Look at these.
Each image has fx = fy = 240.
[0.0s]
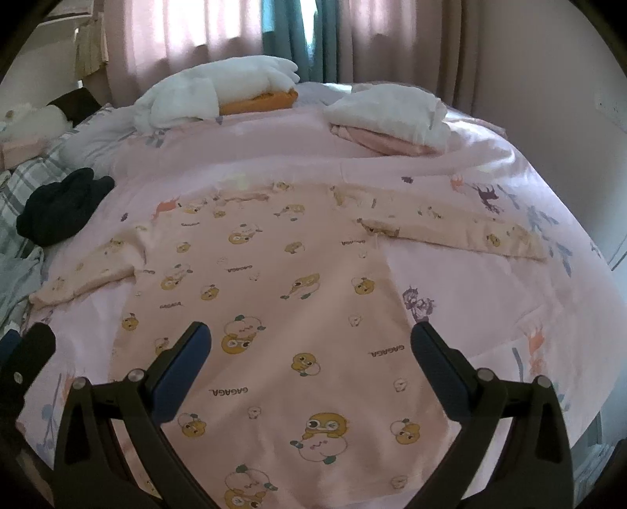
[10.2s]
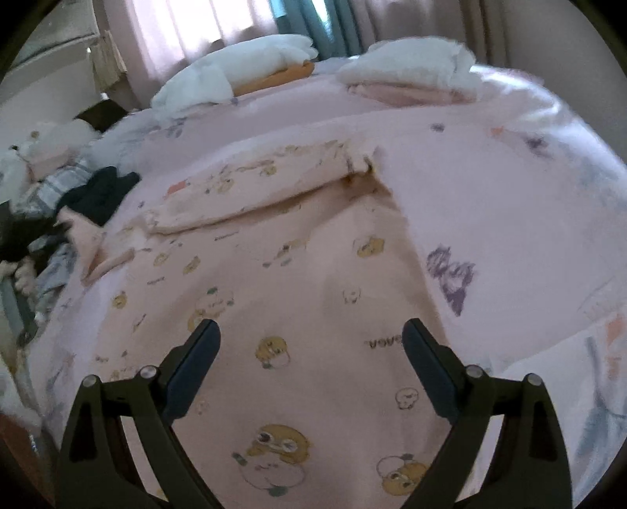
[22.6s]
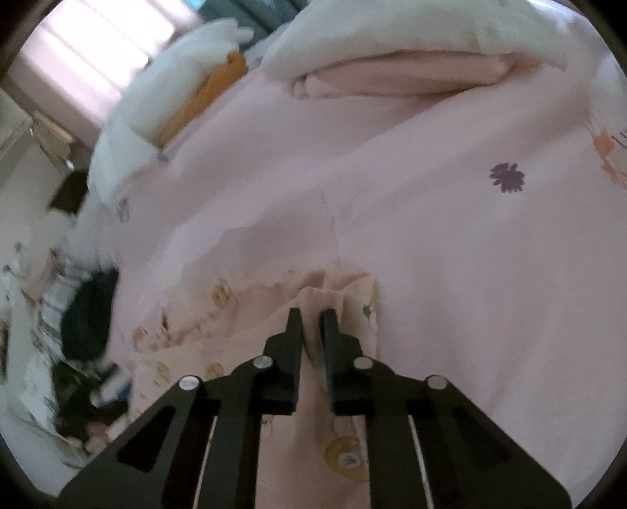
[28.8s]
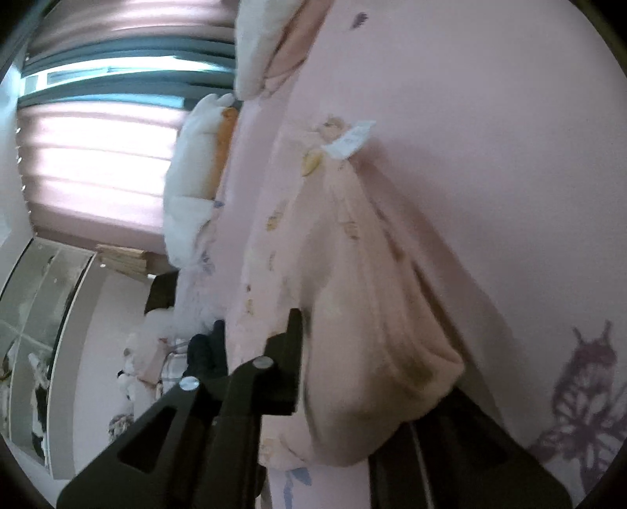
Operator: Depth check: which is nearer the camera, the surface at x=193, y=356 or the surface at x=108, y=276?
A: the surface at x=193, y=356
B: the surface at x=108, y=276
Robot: A
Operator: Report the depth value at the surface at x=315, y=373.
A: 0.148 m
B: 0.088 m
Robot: B
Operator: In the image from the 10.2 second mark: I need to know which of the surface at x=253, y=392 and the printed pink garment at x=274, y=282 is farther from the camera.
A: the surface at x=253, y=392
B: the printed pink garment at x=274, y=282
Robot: B
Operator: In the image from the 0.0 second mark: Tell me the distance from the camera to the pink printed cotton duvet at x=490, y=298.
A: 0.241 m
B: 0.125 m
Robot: A
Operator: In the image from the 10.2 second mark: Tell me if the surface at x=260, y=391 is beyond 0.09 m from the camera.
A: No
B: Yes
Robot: B
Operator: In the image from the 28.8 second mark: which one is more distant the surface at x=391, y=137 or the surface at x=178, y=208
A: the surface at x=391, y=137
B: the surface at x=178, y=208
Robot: B
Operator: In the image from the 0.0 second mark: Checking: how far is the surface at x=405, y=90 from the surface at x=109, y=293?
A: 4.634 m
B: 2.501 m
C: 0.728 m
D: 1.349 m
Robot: C
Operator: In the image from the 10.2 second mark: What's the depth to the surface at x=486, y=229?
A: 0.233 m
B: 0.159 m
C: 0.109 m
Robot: B
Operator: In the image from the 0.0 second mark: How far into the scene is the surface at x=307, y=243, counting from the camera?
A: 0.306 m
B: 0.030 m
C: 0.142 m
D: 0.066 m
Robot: A
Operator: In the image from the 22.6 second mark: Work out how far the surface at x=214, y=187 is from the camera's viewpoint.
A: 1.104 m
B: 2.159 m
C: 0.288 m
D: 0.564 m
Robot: C
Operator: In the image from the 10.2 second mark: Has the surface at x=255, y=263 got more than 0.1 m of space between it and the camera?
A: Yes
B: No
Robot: A
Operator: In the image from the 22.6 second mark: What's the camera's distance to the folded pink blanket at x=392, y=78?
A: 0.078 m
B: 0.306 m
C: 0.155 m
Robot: C
